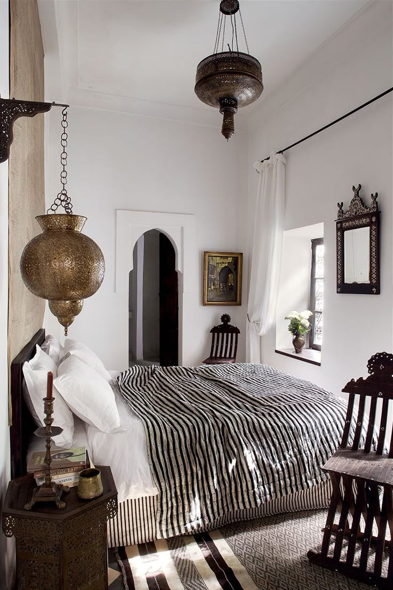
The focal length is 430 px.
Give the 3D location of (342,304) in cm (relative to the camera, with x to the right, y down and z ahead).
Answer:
(140, 9, 412)

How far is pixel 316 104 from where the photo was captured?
4562 millimetres

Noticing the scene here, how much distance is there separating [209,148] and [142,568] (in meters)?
5.17

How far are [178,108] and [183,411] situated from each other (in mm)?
4302

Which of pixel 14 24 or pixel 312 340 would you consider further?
pixel 312 340

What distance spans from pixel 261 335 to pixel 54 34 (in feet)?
13.0

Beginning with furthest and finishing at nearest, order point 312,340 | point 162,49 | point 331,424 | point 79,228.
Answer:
point 312,340 → point 162,49 → point 331,424 → point 79,228

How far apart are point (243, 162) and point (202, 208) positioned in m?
0.93

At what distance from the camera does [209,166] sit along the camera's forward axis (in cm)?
602

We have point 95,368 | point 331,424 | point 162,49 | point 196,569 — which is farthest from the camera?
point 162,49

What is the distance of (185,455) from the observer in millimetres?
2412

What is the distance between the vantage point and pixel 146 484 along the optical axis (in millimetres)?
2254

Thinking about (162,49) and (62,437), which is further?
(162,49)

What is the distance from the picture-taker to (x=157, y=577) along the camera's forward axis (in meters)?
2.15

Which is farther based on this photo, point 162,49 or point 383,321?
point 162,49

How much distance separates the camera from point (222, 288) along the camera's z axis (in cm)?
608

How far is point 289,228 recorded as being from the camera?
5098 millimetres

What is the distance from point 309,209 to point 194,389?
99.0 inches

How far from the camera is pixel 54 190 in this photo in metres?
5.31

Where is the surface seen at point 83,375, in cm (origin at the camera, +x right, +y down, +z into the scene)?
(-64, 46, 244)

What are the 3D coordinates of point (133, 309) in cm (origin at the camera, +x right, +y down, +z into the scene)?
(-118, 28, 803)

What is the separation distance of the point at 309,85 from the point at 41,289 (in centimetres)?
415

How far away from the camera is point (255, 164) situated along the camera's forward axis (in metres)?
5.59
